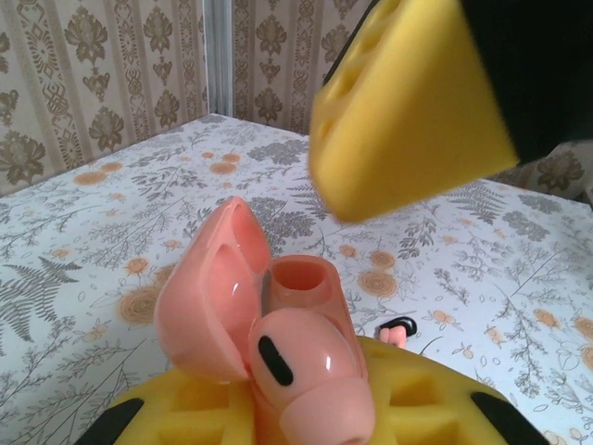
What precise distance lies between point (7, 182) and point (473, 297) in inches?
23.14

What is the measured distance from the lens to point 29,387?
246 mm

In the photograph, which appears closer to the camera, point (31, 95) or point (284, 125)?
point (31, 95)

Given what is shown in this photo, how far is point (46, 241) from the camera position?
375 mm

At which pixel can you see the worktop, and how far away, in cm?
[111, 232], 39.8 cm

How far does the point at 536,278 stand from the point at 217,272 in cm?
43.0

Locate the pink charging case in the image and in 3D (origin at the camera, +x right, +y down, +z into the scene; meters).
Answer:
(218,297), at (-0.015, 0.013, 0.064)

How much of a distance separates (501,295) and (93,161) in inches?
22.37

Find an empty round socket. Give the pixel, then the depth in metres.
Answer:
(301, 276), 0.108 metres

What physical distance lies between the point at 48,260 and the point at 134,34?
41.6 cm

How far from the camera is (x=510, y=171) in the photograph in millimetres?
640

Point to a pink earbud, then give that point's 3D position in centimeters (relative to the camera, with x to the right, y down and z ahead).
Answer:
[295, 366], at (-0.1, 2.0, 5.0)

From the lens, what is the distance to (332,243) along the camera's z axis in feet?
1.368

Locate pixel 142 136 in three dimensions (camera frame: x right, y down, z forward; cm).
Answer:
(-29.0, -15.9, 66.1)

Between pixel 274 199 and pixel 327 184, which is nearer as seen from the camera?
pixel 327 184

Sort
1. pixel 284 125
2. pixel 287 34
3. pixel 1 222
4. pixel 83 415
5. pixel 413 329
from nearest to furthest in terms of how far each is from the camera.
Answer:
pixel 83 415
pixel 413 329
pixel 1 222
pixel 287 34
pixel 284 125

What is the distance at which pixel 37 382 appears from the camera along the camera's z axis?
249 mm

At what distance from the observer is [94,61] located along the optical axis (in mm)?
534

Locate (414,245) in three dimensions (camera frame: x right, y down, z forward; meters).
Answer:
(0.136, 0.026, 0.427)

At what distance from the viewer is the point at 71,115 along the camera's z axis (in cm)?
52.8

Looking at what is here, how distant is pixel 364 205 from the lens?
7.3 centimetres
